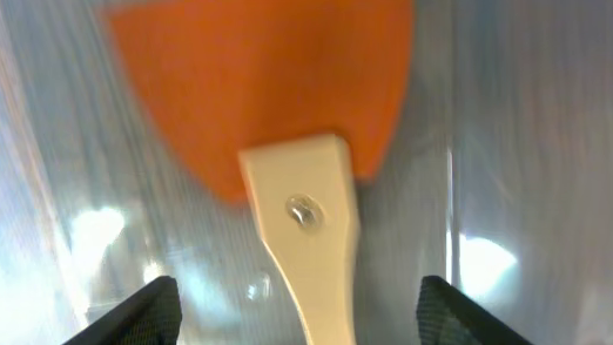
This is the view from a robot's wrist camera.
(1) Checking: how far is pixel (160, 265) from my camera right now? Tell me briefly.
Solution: 163 millimeters, roughly.
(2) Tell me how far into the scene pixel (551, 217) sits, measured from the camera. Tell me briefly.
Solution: Estimated at 164 millimeters.
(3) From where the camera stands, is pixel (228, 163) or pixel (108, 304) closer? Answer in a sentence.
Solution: Pixel (228, 163) sits closer.
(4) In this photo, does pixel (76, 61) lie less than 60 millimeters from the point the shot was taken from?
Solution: No
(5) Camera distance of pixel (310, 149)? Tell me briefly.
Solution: Close to 135 millimeters.
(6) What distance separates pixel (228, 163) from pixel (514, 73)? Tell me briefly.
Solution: About 115 millimeters apart.
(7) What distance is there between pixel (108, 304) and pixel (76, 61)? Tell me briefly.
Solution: Straight line: 105 millimeters.
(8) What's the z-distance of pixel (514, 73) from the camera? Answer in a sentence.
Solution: I'd say 147 millimeters.
